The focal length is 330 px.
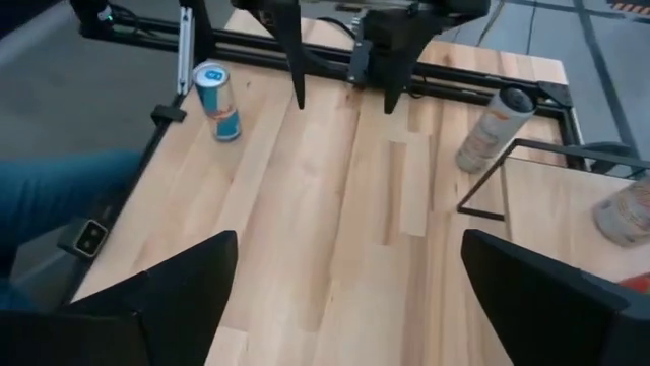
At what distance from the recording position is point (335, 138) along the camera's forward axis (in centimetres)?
60.1

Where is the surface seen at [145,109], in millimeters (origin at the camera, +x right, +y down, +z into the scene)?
(-988, -423, 1833)

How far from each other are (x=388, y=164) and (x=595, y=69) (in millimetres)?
2335

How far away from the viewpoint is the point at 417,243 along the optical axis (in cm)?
50.5

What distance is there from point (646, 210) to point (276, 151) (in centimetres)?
48.2

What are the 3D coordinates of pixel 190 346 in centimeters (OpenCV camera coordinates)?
(-3.1, 3.8, 7.7)

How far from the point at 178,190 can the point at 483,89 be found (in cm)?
61.7

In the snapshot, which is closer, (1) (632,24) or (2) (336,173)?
(2) (336,173)

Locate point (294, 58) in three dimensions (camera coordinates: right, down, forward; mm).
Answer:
(-21, -94, 245)

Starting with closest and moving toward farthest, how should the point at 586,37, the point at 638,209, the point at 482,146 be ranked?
the point at 638,209
the point at 482,146
the point at 586,37

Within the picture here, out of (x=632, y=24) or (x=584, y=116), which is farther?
(x=632, y=24)

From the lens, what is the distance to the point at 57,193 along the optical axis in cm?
81.8

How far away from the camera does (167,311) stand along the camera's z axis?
2.62 inches

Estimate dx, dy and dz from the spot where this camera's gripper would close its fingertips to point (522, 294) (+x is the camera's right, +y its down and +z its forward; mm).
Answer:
(39, 8, -29)

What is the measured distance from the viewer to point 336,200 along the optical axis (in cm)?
53.6

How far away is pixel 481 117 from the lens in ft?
1.625

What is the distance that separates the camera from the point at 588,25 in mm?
2318

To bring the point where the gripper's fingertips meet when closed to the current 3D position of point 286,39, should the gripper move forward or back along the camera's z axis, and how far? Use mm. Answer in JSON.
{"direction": "forward", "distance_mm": 127}

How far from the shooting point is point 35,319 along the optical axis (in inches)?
1.56

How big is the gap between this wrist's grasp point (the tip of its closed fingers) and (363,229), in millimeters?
411

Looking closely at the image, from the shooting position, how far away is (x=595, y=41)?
2.232 meters

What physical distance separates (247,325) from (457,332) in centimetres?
28.3

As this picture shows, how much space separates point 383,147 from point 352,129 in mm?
67

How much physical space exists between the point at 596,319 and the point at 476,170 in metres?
0.549

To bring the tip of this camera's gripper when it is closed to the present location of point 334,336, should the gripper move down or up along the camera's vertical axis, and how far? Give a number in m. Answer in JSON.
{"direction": "down", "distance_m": 0.181}

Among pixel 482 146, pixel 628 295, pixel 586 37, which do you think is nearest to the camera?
pixel 628 295

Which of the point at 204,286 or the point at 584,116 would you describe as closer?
the point at 204,286
